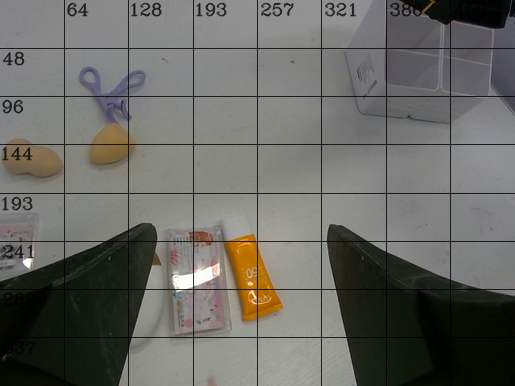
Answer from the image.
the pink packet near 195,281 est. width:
6.0 centimetres
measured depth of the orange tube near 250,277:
35.2 centimetres
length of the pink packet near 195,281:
10.9 centimetres
